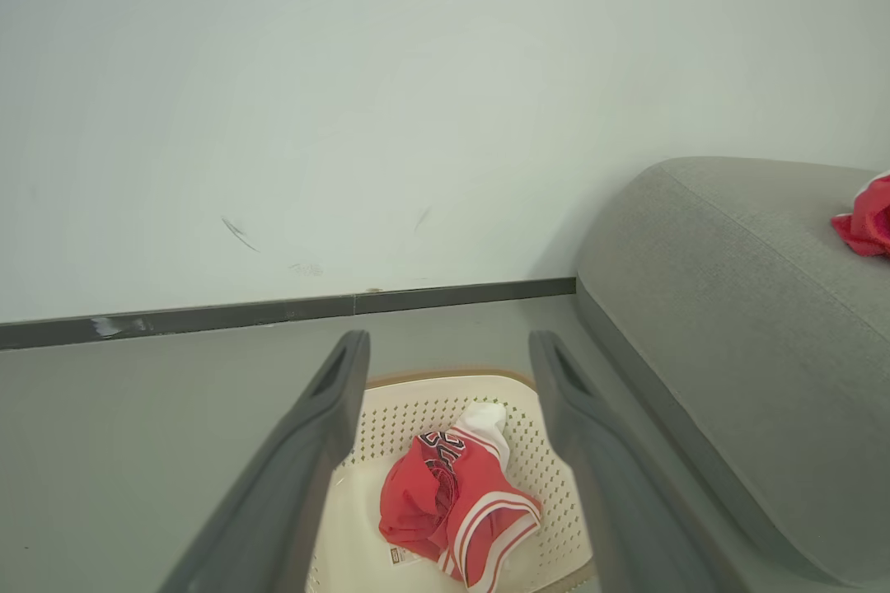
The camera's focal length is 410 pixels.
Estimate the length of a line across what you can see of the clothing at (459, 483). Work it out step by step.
Physical span ≈ 16.3 cm
Endpoints: (411, 449), (531, 534)
Apparent span = sqrt((531 - 411)^2 + (534 - 449)^2) = 147 px
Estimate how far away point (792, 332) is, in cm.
41.4
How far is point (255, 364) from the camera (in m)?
0.603
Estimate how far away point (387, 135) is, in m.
0.518
